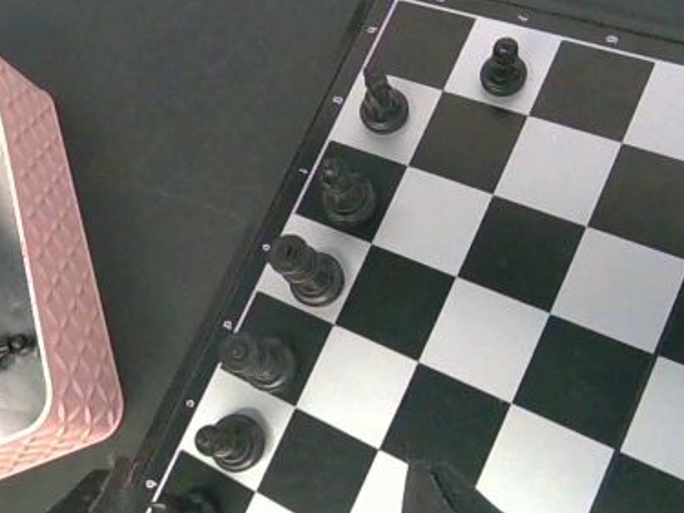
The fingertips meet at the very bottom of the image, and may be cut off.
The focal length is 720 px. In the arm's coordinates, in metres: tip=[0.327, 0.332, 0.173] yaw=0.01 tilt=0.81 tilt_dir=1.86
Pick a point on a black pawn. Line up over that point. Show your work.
Black pawn: at (504, 72)
Going straight down, the gripper lands at: (395, 496)
Error right in the image ≈ 0.047 m
Error up in the image ≈ 0.140 m
Image right, in the arm's axes = (cos(yaw), sin(yaw)) = (cos(0.01), sin(0.01)) = (1.000, 0.010)
Image up, in the arm's axes = (-sin(yaw), cos(yaw)) = (-0.010, 1.000)
Move = error right × image right + error up × image up = 0.047 × (1.000, 0.010) + 0.140 × (-0.010, 1.000) = (0.046, 0.140) m
Goal = tip + move = (0.327, 0.332) + (0.046, 0.140) = (0.373, 0.472) m
Distance to move = √(0.046² + 0.140²) = 0.147 m
Lined up already (within 0.02 m)? 0.147 ≥ 0.02, so no
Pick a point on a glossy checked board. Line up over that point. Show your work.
Glossy checked board: at (586, 313)
Going straight down, the gripper lands at: (395, 496)
Error right in the image ≈ 0.064 m
Error up in the image ≈ 0.055 m
Image right, in the arm's axes = (cos(yaw), sin(yaw)) = (cos(0.01), sin(0.01)) = (1.000, 0.010)
Image up, in the arm's axes = (-sin(yaw), cos(yaw)) = (-0.010, 1.000)
Move = error right × image right + error up × image up = 0.064 × (1.000, 0.010) + 0.055 × (-0.010, 1.000) = (0.063, 0.056) m
Goal = tip + move = (0.327, 0.332) + (0.063, 0.056) = (0.390, 0.388) m
Distance to move = √(0.063² + 0.056²) = 0.084 m
Lined up already (within 0.02 m)? 0.084 ≥ 0.02, so no
